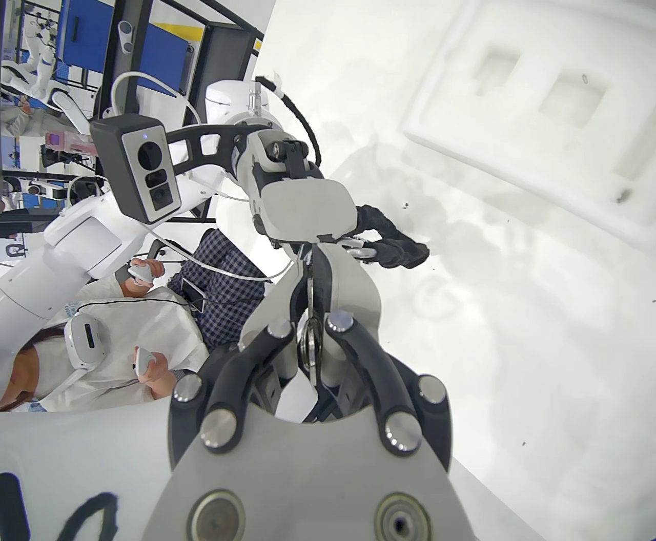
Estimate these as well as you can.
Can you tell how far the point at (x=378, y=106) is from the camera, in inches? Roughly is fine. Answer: About 15 inches.
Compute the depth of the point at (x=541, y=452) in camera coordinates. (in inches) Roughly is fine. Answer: About 12 inches.
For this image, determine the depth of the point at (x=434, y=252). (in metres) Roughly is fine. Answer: About 0.36 metres.
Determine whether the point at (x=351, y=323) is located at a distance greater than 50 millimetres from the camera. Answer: Yes.
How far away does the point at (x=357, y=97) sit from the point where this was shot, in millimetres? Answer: About 402 millimetres.
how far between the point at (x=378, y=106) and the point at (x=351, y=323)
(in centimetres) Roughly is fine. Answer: About 41 centimetres.
